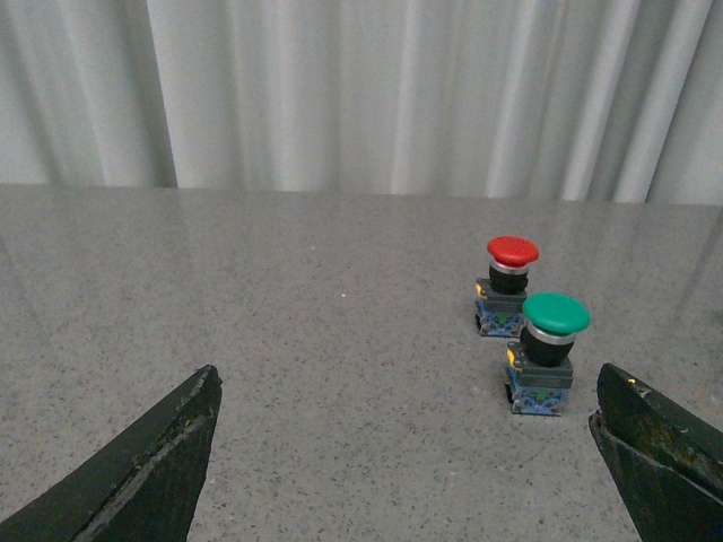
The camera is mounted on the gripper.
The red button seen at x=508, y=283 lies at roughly 13.6 inches from the camera.
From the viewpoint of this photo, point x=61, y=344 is 13.8 inches away.
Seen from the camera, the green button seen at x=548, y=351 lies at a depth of 10.6 inches.
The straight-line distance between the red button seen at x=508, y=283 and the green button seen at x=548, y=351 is 3.4 inches.
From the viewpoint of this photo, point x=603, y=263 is 19.2 inches away.
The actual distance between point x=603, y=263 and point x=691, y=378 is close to 7.3 inches.
